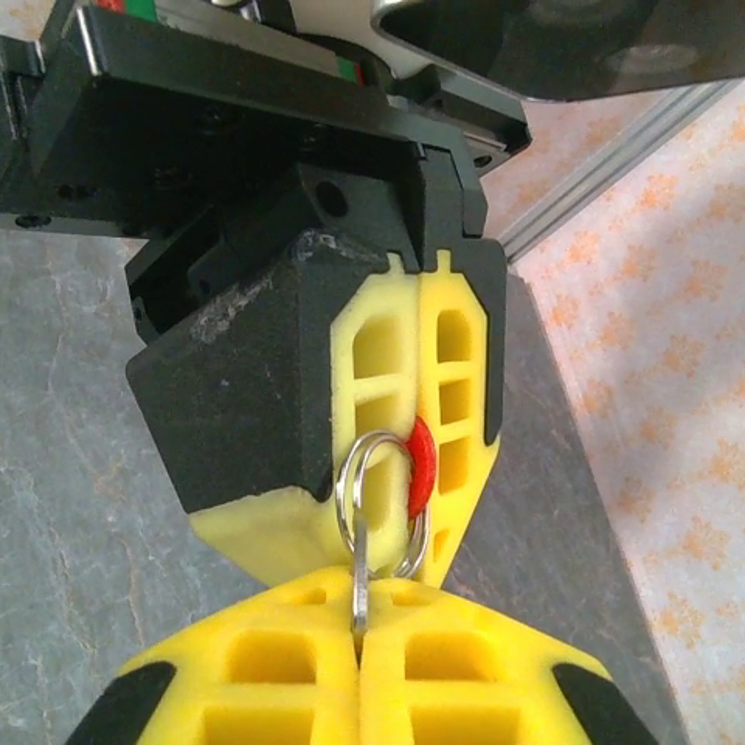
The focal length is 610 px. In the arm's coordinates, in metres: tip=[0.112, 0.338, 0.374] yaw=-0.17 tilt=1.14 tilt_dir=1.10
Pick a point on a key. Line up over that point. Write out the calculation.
Key: pixel (359, 593)
Where the gripper would land: (15, 728)
Gap right in the image ~ -0.010 m, after correcting for the viewing angle (in raw pixels, the point is right of the landing spot)
Gap up in the image ~ -0.005 m, after correcting for the viewing angle (in raw pixels, the point is above the landing spot)
Image right, in the arm's axes = (cos(yaw), sin(yaw)) = (cos(-0.17), sin(-0.17)) = (0.986, -0.169)
Image up, in the arm's axes = (-sin(yaw), cos(yaw)) = (0.169, 0.986)
Move = gap right * image right + gap up * image up = -0.010 * (0.986, -0.169) + (-0.005) * (0.169, 0.986) = (-0.011, -0.003) m
Goal = tip + move = (0.112, 0.338) + (-0.011, -0.003) = (0.101, 0.335) m
Distance to move = sqrt((-0.011)**2 + (-0.003)**2) = 0.011 m
Lined up already (within 0.02 m)? 0.011 < 0.02, so yes
